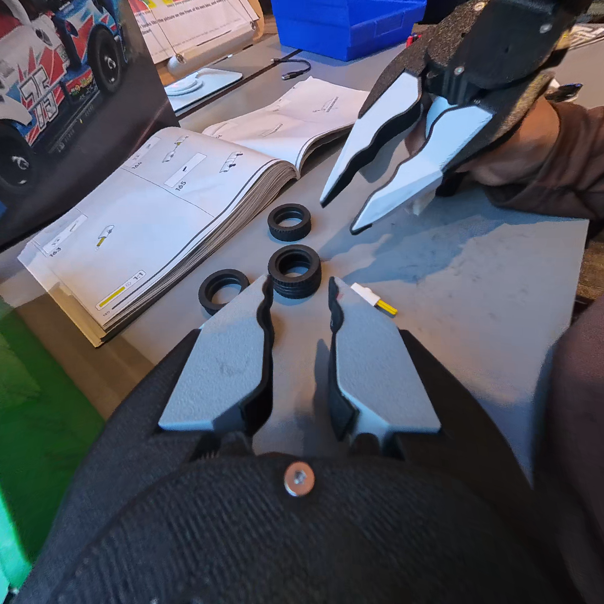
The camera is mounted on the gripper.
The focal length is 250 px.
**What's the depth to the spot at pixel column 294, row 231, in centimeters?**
23.9 centimeters

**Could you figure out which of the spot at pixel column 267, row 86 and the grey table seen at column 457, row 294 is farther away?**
The spot at pixel column 267, row 86

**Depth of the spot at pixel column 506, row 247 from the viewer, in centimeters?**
21.6 centimeters

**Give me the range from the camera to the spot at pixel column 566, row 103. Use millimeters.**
196 millimeters

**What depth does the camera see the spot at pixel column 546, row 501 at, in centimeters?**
12.8 centimeters

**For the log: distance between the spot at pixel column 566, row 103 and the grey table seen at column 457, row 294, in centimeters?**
16.9 centimeters

